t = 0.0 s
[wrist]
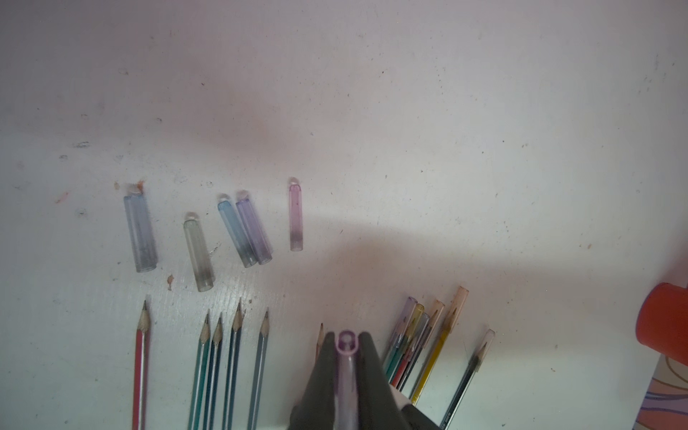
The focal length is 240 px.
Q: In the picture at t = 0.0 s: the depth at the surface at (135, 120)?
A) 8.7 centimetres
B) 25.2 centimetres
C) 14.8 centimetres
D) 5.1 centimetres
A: C
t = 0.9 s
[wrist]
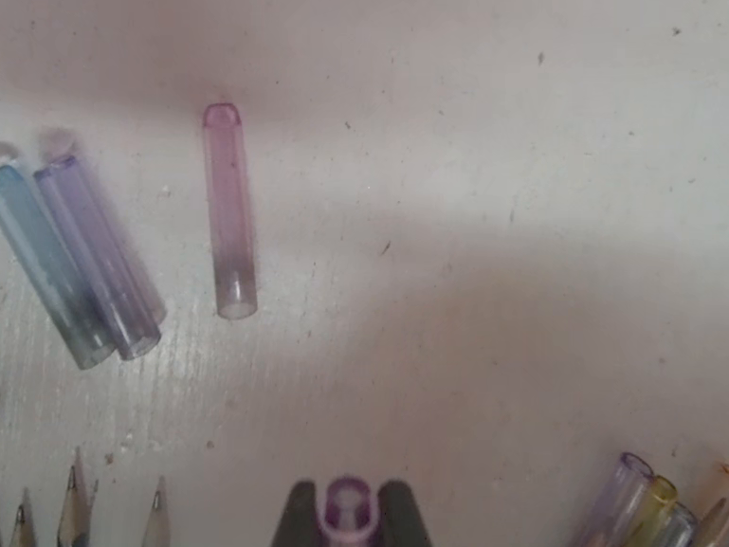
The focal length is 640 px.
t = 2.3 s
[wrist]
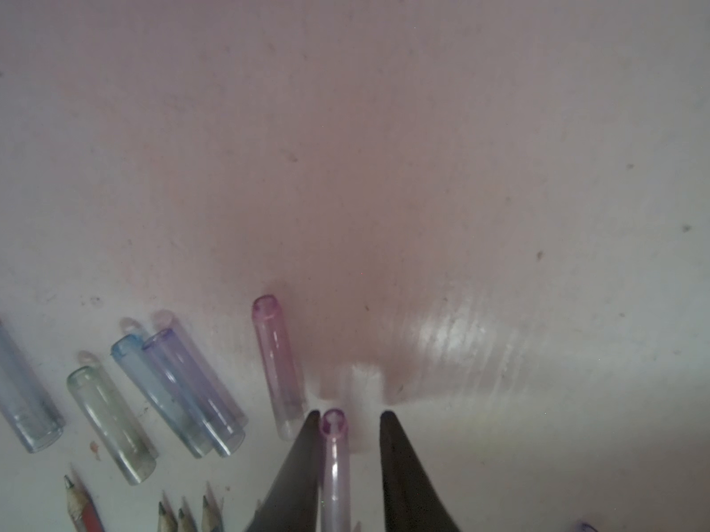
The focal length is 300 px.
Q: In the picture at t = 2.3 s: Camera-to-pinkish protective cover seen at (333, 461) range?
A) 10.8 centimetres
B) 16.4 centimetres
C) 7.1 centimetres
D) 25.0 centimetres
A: A
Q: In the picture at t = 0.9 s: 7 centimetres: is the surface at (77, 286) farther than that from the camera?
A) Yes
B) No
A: A
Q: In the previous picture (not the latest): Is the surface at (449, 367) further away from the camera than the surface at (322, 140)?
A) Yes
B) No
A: A
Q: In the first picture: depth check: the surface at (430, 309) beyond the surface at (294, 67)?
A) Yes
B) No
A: A
